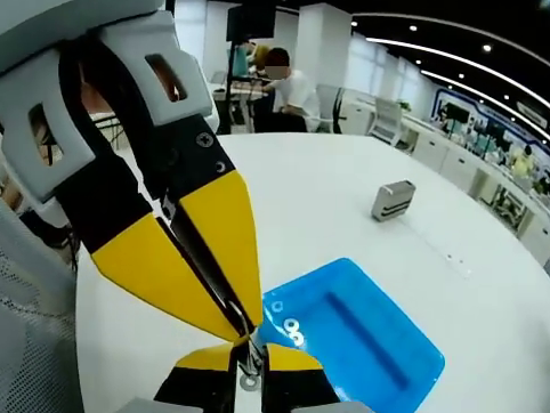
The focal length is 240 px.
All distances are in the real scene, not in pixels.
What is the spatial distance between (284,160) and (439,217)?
44.7 centimetres

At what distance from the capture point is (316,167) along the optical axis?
24.80 inches

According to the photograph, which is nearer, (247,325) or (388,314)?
(247,325)

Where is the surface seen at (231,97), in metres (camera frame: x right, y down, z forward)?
(-0.397, -1.055, 2.119)

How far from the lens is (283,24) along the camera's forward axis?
12.263ft

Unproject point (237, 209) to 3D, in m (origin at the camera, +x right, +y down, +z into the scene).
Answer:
(-0.011, 0.001, 0.071)

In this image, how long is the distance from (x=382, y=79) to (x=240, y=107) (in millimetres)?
4134

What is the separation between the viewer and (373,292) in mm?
236

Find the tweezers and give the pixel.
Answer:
[253,357]

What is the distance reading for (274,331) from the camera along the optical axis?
0.645 ft

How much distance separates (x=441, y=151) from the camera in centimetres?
226.9

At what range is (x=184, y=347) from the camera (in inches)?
7.79

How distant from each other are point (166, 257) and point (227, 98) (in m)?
2.14

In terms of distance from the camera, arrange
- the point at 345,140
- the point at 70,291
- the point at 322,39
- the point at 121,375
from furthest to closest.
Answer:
the point at 322,39 → the point at 345,140 → the point at 70,291 → the point at 121,375

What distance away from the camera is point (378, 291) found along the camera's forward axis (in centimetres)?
23.2

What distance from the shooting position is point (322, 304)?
0.27 meters

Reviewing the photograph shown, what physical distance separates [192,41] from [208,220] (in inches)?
181.79

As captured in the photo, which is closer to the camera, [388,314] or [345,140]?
[388,314]
